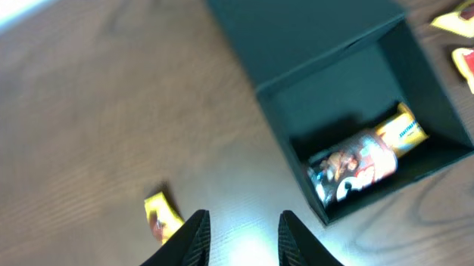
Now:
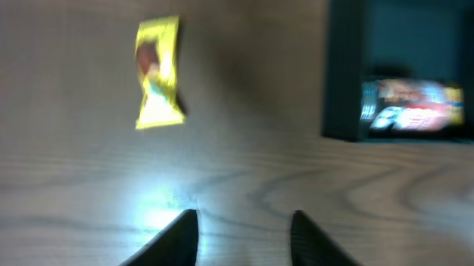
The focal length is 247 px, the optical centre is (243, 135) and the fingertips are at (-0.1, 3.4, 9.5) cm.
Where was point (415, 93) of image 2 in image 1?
[356, 157]
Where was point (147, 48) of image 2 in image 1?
[153, 219]
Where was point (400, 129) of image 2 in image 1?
[360, 188]
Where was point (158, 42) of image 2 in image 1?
[157, 213]
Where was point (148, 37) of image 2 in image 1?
[151, 210]
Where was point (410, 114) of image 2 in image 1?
[360, 177]
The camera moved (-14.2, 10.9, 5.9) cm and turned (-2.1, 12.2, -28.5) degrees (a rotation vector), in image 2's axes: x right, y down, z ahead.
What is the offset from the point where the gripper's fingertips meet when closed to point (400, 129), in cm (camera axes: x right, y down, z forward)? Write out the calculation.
Match in image 1: (360, 188)
Lens distortion: small
With the camera's turn undone = (360, 188) rotated by (2.1, -12.2, 28.5) degrees = (268, 210)
Parallax in x = 268 − 400 = -132 px
Pixels from centre = 268 − 243 = 25 px
Depth = (focal length × move right − pixels from centre × move ahead) / parallax = (247 × (-14.2) − 25 × 5.9) / (-132) = (-3507.4 − 147.5) / (-132) = -3654.9 / (-132) = 27.7 cm
Right of the camera ≈ 17.8 cm
Down from the camera ≈ -0.7 cm
From the fingertips = (right, down, depth) − fingertips = (17.8, -0.7, 27.7) − (-0.1, 3.4, 9.5) = (17.9, -4.1, 18.2) cm
Between the fingers? no
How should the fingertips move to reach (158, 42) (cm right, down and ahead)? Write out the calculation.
Match in image 1: (157, 213)
Lens distortion: small
With the camera's turn undone = (157, 213) rotated by (2.1, -12.2, 28.5) degrees = (66, 143)
Parallax in y = 143 − 42 = 101 px
Pixels from centre = 143 − 135 = 8 px
Depth = (focal length × move down − pixels from centre × move ahead) / parallax = (247 × 10.9 − 8 × 5.9) / 101 = (2692.3 − 47.2) / 101 = 2645.1 / 101 = 26.2 cm
Right of the camera = (x − centre x) × depth / focal length = (158 − 243) × 26.2 / 247 = -9.0 cm
Down from the camera = (y − centre y) × depth / focal length = (42 − 135) × 26.2 / 247 = -9.9 cm
From the fingertips = (right, down, depth) − fingertips = (-9.0, -9.9, 26.2) − (-0.1, 3.4, 9.5) = (-8.9, -13.3, 16.7) cm
Between the fingers? no
